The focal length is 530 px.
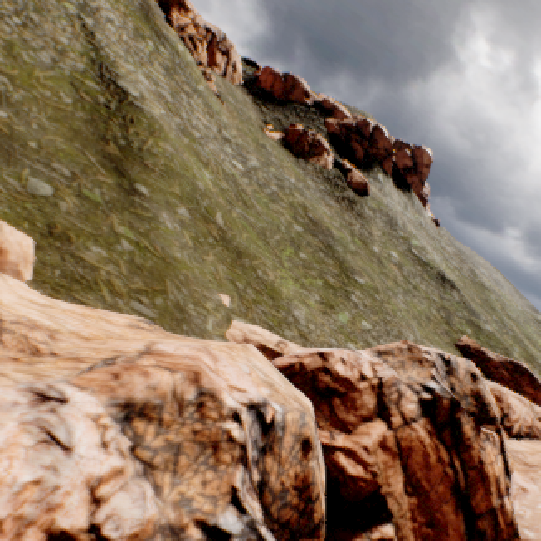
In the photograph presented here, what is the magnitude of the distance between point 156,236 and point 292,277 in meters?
11.5

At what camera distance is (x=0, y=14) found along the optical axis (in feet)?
123

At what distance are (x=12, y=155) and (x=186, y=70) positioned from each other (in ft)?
101

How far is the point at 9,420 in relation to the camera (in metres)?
11.1

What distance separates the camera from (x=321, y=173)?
64.3 m

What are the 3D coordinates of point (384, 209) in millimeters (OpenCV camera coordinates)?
(14728, -7456, 66941)

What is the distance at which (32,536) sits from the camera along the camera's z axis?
9.43 m

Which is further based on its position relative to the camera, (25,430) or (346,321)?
(346,321)

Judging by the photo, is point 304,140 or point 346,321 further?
point 304,140

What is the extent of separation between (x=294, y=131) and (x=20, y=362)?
187ft

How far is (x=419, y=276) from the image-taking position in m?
58.9

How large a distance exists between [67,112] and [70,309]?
59.1ft

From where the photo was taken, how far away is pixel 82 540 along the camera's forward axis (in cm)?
1002

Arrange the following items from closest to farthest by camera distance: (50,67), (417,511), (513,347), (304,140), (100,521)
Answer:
1. (100,521)
2. (417,511)
3. (50,67)
4. (513,347)
5. (304,140)

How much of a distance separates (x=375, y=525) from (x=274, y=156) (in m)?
45.5

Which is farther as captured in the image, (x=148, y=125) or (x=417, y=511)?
(x=148, y=125)

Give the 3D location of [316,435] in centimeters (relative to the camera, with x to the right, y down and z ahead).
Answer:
(159, 556, 1726)

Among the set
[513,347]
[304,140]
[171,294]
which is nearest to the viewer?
[171,294]

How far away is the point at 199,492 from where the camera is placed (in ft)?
40.2

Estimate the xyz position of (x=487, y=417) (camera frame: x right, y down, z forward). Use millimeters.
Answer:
(11961, 8090, 27191)

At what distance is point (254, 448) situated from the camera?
1450cm

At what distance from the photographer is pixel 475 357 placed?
49957 mm

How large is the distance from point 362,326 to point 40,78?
2591cm
